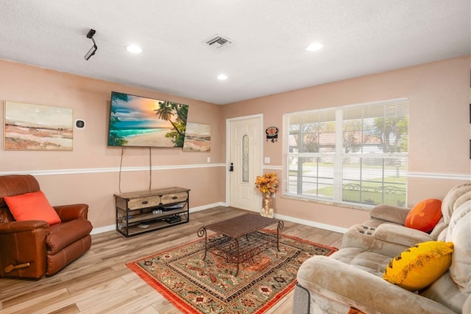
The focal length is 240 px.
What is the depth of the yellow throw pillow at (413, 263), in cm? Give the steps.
Endpoints: (392, 284), (452, 242)
True size ~ 37.4 cm
Size in pixels = sqrt((452 - 392)**2 + (284 - 242)**2) = 73 px
Depth = focal length * true size / size in pixels = 240 * 37.4 / 73 = 123.0 cm
